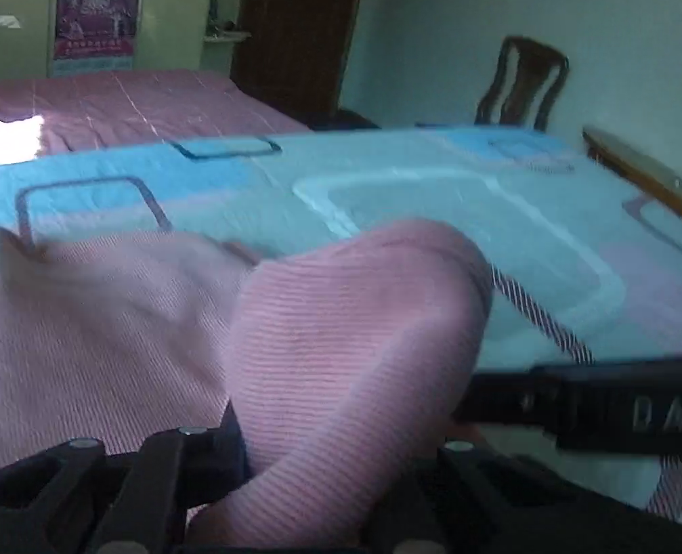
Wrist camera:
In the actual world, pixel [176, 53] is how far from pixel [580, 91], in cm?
Roughly 191.5 cm.

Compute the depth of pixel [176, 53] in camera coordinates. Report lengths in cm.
218.2 cm, roughly.

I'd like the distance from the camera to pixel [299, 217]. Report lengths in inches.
Estimated at 14.9 in.

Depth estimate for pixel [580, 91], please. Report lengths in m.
Looks like 2.026 m.

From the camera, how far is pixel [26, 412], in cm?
Estimated at 13.1 cm.

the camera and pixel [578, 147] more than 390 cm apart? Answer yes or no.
no

